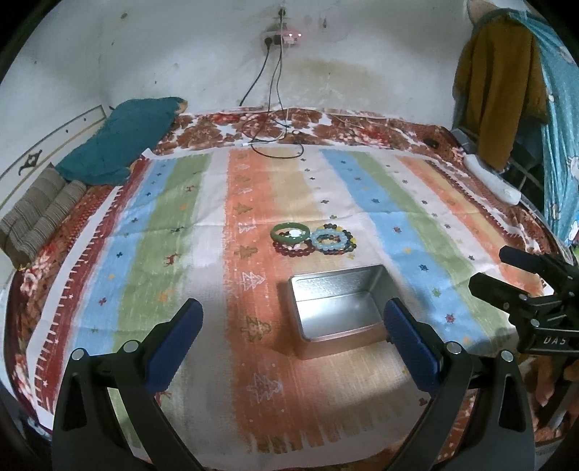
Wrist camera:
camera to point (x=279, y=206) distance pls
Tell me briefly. The depth is 496 mm.
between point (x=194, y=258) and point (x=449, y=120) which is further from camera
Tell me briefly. I'd go with point (x=449, y=120).
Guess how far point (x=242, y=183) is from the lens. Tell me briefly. Point (x=242, y=183) sits about 552 mm away.
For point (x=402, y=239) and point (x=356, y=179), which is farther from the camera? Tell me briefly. Farther: point (x=356, y=179)
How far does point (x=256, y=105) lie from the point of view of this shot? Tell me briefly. I'd say 946 mm.
